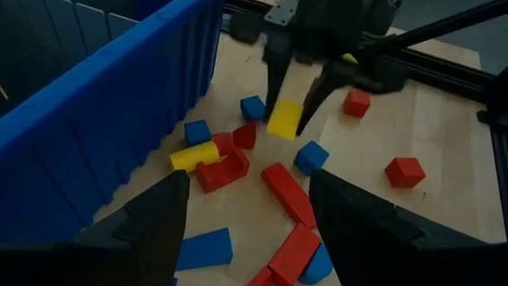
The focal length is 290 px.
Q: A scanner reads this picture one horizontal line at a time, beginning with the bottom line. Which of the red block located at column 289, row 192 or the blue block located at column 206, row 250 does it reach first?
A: the blue block
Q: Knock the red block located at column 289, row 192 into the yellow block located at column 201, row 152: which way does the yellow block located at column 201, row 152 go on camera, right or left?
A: left
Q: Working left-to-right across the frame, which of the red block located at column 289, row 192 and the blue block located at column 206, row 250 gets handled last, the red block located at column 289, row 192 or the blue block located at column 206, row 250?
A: the red block
